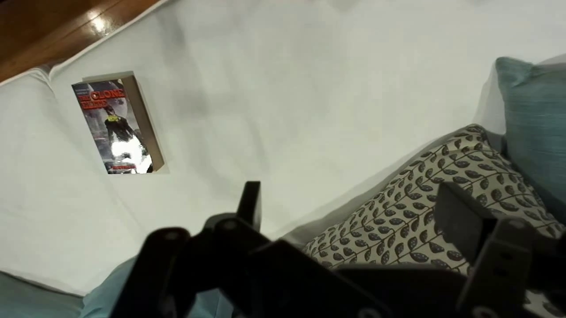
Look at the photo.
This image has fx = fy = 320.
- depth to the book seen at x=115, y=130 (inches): 22.2
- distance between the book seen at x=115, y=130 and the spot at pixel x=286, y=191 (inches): 12.5
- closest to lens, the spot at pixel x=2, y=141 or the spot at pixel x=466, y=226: spot at pixel x=466, y=226
